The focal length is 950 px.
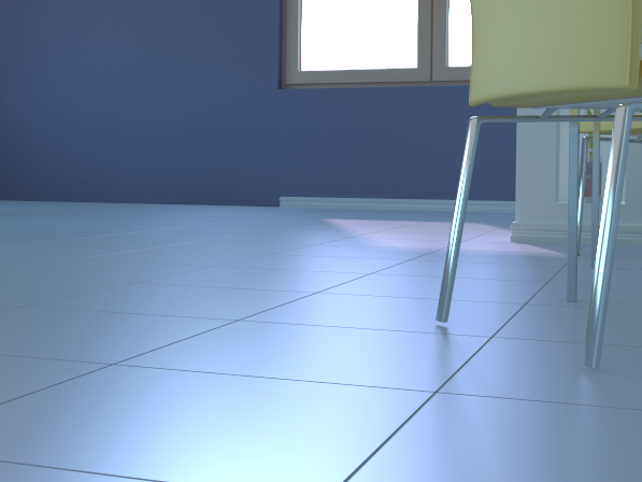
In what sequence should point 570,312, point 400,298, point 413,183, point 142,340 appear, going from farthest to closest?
point 413,183 → point 400,298 → point 570,312 → point 142,340

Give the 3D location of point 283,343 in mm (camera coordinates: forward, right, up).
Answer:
(1277, -50, -136)

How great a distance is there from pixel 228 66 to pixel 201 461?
5237mm

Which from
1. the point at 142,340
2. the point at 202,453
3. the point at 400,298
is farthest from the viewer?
the point at 400,298

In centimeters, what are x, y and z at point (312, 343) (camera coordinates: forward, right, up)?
(128, -1, -14)

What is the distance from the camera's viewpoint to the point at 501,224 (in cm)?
413

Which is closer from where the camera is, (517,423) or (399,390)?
(517,423)

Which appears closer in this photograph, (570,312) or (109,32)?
(570,312)

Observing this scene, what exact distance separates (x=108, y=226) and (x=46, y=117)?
284 cm

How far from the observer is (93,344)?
1260 mm

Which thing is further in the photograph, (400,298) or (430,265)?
(430,265)

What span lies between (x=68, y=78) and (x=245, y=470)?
5.84 meters

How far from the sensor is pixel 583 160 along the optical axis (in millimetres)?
2608

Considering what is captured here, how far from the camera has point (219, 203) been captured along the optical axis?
19.4ft

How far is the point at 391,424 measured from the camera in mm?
880

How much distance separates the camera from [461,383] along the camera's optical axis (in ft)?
3.44

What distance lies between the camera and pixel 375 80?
5567 mm

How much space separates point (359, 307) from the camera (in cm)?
162

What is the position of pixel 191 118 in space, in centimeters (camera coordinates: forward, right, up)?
(594, -81, 76)

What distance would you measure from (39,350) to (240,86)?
4724 mm

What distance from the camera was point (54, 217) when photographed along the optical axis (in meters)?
4.33

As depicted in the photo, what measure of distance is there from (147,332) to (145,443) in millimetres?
548

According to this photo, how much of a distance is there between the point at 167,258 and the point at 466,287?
0.88 meters
